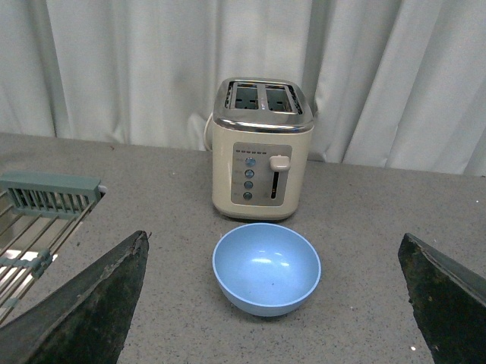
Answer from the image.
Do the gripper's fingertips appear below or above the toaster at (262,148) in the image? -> below
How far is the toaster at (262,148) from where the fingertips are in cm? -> 33.5 cm
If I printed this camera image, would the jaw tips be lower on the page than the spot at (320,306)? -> no
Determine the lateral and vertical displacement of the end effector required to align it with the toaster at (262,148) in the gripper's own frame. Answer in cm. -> right by 1.8 cm / down by 10.1 cm
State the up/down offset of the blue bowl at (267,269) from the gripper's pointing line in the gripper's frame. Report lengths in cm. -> down by 25.2 cm
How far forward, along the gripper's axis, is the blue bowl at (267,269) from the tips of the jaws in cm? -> 23.6 cm
